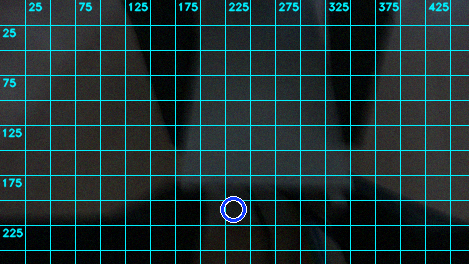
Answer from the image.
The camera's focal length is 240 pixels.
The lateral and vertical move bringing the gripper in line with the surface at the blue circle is 0.01 meters left and 0.01 meters down.
